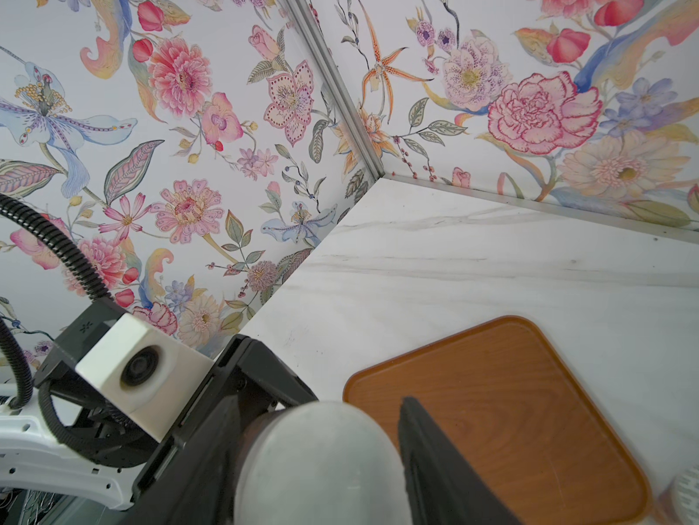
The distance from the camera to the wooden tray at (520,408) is 39.9 centimetres.
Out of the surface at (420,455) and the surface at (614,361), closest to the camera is the surface at (420,455).
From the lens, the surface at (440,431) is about 8.2 centimetres away.
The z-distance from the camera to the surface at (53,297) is 54.3 centimetres.
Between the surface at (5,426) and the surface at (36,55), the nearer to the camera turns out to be the surface at (5,426).
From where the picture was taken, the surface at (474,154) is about 62.1 centimetres away.
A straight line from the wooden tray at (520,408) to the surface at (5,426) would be 54.5 centimetres long.
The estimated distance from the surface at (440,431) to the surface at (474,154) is 63.5 centimetres.
